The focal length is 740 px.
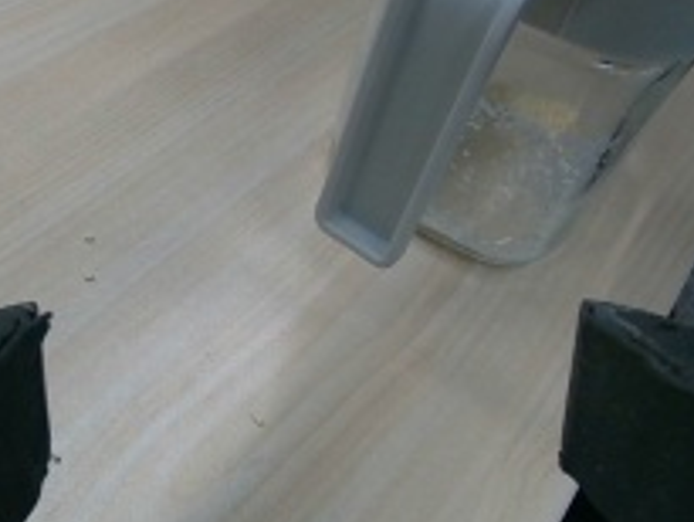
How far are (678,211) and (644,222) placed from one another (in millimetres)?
15

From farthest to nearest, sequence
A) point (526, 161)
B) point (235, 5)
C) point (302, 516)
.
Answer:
1. point (235, 5)
2. point (526, 161)
3. point (302, 516)

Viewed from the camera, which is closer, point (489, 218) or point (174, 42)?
point (489, 218)

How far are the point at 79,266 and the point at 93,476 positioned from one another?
0.056 meters

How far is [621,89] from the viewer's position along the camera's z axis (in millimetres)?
167

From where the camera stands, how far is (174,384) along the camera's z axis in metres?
0.163

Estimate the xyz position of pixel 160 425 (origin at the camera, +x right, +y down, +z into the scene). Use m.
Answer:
(-0.041, 0.036, 0.155)

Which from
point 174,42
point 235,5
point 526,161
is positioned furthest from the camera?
point 235,5

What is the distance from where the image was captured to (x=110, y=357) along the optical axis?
16.2 cm

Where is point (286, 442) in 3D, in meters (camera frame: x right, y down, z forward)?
(-0.014, 0.040, 0.161)

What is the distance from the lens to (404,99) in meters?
0.149

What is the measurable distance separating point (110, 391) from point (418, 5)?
101mm

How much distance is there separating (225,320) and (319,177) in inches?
2.35

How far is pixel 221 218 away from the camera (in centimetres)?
19.8

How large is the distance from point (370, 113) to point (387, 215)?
0.023 meters

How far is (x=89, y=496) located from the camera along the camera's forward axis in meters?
0.141

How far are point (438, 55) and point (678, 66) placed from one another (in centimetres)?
5.7

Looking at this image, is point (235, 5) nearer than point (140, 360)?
No

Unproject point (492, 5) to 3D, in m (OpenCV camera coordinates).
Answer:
(0.025, -0.045, 0.135)

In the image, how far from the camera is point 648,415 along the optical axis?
0.277ft

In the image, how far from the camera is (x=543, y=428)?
181 mm

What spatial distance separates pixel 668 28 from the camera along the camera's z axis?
0.506 ft

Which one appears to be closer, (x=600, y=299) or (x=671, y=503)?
(x=671, y=503)
